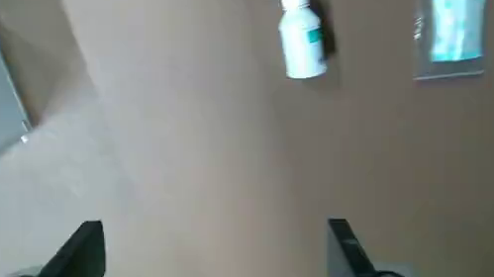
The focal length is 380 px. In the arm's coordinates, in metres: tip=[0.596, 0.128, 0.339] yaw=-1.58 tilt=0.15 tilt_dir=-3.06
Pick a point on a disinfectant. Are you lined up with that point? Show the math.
Disinfectant: pixel (300, 37)
Spot straight below the gripper: (230, 62)
Error right in the image ≈ 0.082 m
Error up in the image ≈ 0.036 m
Image right, in the arm's axes = (cos(yaw), sin(yaw)) = (cos(-1.58), sin(-1.58)) = (-0.009, -1.000)
Image up, in the arm's axes = (-sin(yaw), cos(yaw)) = (1.000, -0.009)
Move = error right · image right + error up · image up = 0.082 · (-0.009, -1.000) + 0.036 · (1.000, -0.009) = (0.035, -0.082) m
New position = tip + move = (0.596, 0.128) + (0.035, -0.082) = (0.631, 0.046) m
Length of the move = √(0.035² + (-0.082)²) = 0.089 m
Lined up (within 0.02 m)? 0.089 ≥ 0.02, so no
